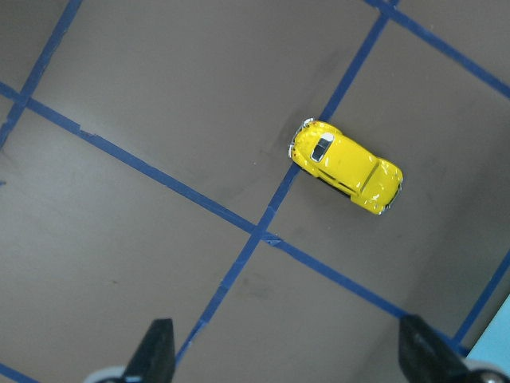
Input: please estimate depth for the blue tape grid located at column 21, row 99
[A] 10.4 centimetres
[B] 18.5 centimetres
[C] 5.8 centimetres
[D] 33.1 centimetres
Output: [D]
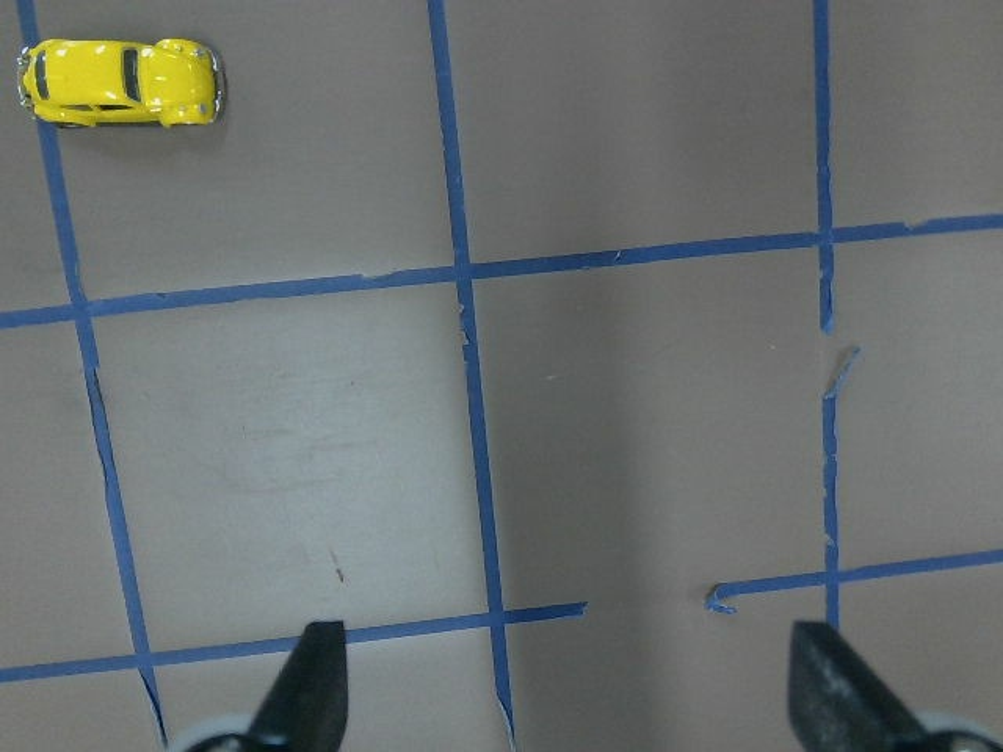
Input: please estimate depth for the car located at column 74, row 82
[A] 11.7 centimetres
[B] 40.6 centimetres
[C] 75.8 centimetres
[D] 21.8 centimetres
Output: [B]
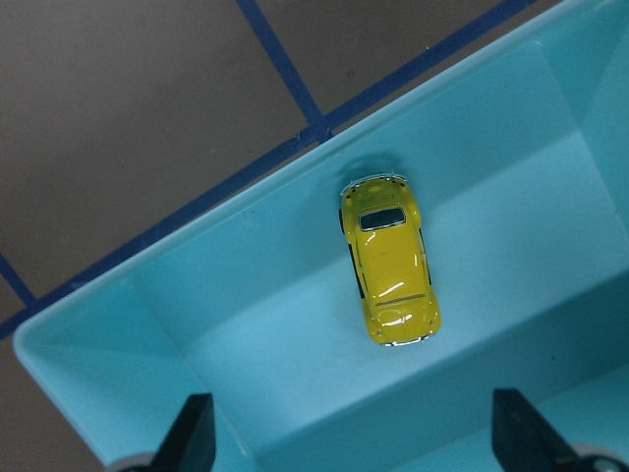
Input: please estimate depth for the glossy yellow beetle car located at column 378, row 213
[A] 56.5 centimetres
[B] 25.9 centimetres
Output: [B]
